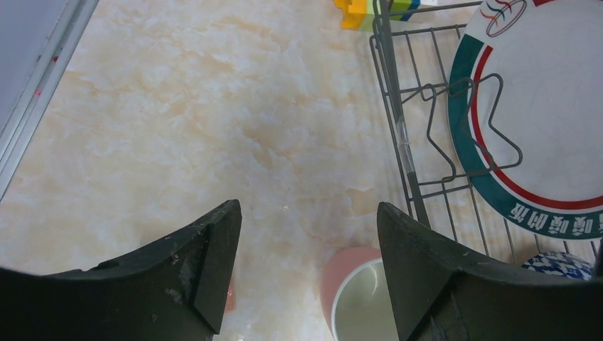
The green-rimmed plate @ [532, 39] should sit in the middle of the final image. Adding canvas is not allowed, only trimming: which side, right or left?
Answer:
left
If this photo were cropped to just its right half, would most of the green-rimmed plate @ [532, 39] survive the crop?
Answer:
yes
